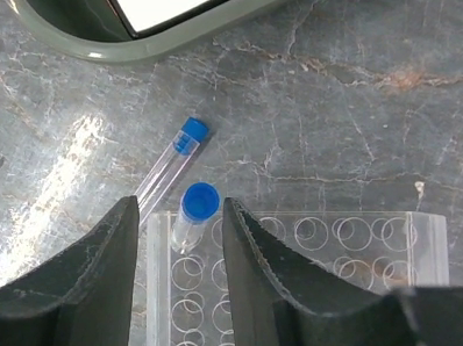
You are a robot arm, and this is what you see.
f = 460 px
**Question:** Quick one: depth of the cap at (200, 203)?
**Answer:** 16.4 cm

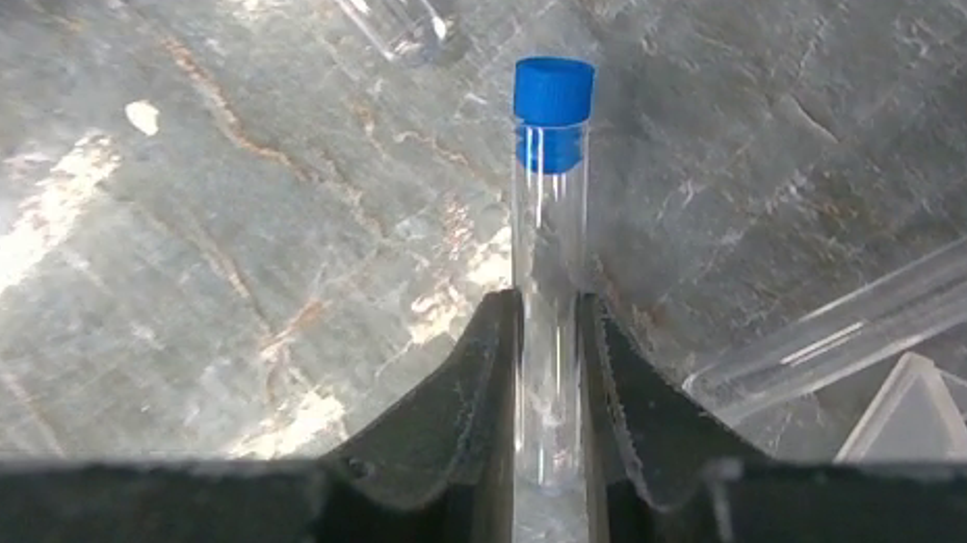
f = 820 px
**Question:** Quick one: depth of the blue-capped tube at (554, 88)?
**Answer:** 12.6 cm

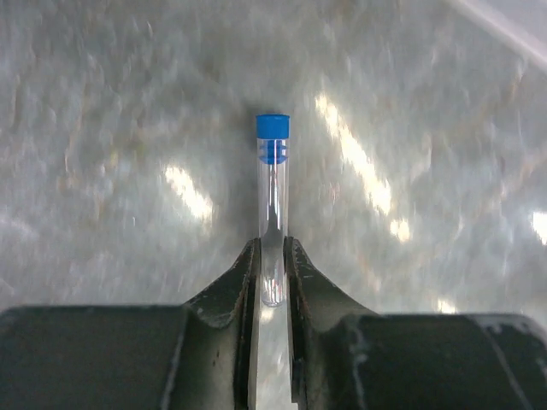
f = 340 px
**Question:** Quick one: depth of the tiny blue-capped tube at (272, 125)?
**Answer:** 13.0 cm

